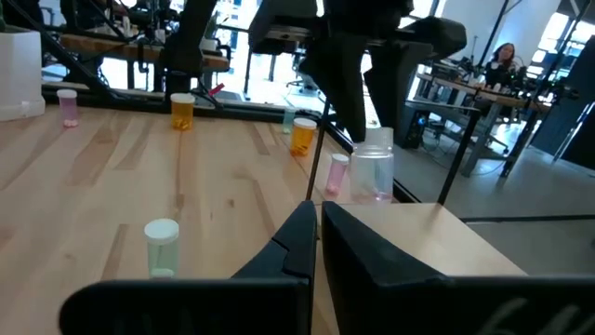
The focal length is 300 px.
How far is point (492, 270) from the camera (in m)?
0.303
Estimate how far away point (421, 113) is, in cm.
345.8
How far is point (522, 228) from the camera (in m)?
2.363
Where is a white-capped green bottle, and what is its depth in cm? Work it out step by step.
Position in the image: (162, 246)
Opposite edges: (147, 247), (178, 247)
Size in the image = 178 - 147 = 31 px
Actual size ~ 2.5 cm
Depth = focal length * actual size / size in the image = 300 * 2.5 / 31 = 24.2 cm
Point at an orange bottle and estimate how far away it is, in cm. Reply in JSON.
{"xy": [303, 136], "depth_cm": 59.5}
